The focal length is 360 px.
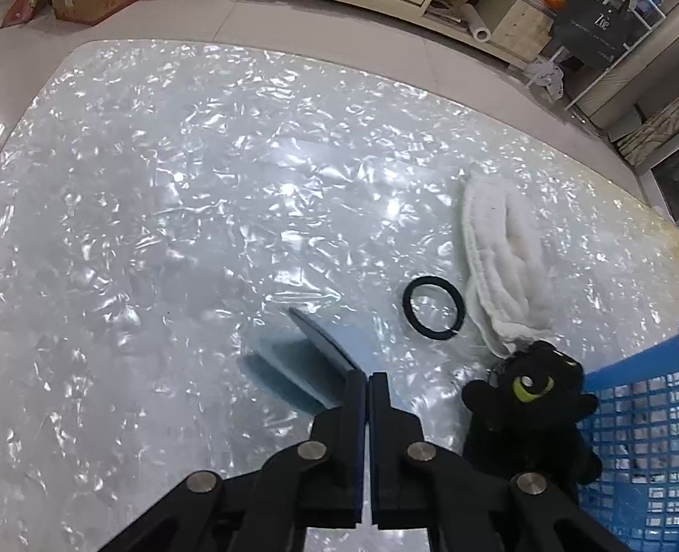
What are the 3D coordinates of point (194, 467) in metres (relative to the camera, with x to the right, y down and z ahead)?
(-0.084, 0.106, 0.166)

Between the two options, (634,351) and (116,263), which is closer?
(116,263)

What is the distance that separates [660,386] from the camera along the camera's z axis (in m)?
0.17

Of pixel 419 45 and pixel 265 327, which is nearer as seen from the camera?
pixel 265 327

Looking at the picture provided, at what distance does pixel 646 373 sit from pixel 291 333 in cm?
25.8

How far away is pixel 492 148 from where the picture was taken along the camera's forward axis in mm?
340

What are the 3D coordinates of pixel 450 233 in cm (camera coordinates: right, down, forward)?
(8.9, -3.5, 27.6)

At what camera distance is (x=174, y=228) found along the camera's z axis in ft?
0.70

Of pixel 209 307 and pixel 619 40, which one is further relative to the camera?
pixel 619 40

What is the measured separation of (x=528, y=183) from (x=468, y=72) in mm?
1216

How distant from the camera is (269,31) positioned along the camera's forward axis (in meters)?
0.98

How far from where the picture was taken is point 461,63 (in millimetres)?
1253

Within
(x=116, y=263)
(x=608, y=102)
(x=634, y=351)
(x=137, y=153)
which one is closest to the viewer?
(x=116, y=263)

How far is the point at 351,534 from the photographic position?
0.17 meters

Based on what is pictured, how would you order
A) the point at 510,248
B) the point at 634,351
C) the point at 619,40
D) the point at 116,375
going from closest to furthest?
the point at 116,375, the point at 510,248, the point at 634,351, the point at 619,40

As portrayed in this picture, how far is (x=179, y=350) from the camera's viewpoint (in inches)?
7.40

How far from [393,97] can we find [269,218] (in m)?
0.19

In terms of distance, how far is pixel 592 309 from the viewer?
0.998ft

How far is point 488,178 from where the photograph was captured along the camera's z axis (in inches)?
11.70

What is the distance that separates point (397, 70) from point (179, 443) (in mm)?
1248

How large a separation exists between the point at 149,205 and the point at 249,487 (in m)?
0.20

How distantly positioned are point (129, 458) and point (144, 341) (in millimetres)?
70

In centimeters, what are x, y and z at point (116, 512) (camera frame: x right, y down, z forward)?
(-13.3, 13.3, 13.9)
